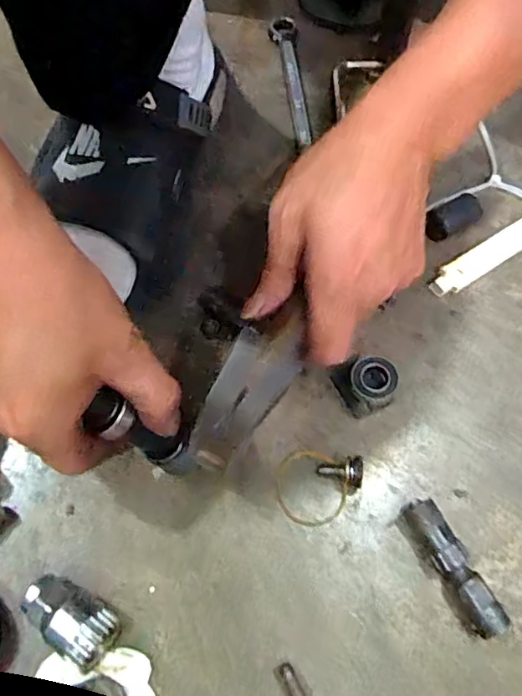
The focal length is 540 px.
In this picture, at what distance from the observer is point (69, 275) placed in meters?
0.23

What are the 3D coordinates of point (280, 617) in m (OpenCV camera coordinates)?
(0.011, 0.156, 0.315)

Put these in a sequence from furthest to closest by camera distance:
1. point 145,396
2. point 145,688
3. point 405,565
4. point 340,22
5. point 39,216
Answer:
point 340,22, point 405,565, point 145,688, point 145,396, point 39,216

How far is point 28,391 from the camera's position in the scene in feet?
0.75

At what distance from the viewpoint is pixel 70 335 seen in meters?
0.23

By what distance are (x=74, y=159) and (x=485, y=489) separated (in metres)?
0.34

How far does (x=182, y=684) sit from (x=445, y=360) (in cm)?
26.3

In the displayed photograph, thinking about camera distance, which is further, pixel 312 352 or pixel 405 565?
pixel 405 565

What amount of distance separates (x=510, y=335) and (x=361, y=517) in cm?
17.8

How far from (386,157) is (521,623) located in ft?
0.91

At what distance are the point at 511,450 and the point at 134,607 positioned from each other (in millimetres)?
259

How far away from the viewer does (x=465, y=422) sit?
36.9cm

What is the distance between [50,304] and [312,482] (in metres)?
0.20

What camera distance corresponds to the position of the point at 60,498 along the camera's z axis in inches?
13.26

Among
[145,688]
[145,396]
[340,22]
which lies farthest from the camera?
[340,22]

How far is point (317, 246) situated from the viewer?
27.5cm

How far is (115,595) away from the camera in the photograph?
31.8cm

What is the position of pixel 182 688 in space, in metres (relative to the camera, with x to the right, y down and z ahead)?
(-0.043, 0.188, 0.300)

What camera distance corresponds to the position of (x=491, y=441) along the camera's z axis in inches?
14.40

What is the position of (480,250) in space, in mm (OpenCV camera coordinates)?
(166, -74, 413)

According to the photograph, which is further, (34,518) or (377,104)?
(34,518)

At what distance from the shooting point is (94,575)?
0.32m

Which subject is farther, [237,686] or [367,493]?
[367,493]
